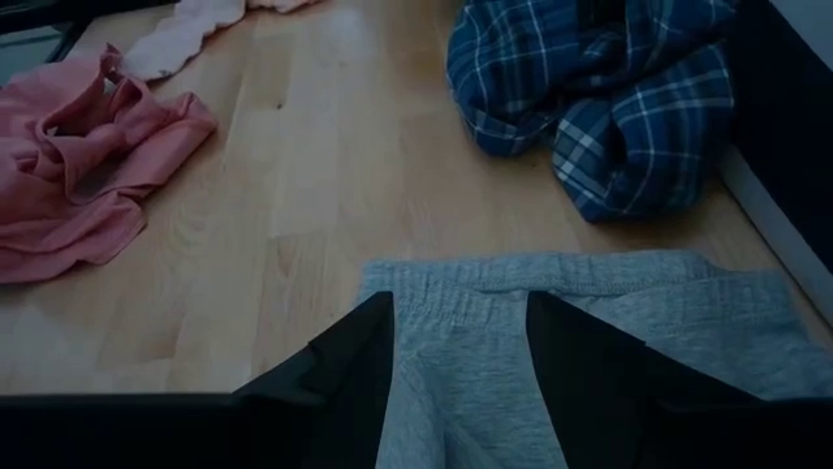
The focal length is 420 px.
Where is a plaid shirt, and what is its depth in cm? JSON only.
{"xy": [605, 85], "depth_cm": 22.6}
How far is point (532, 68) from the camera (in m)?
0.234
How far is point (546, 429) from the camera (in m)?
0.172
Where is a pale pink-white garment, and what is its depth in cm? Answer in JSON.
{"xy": [160, 52], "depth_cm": 38.8}
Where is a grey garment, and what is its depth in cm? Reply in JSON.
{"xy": [710, 313], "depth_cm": 18.3}
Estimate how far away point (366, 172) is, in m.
0.275
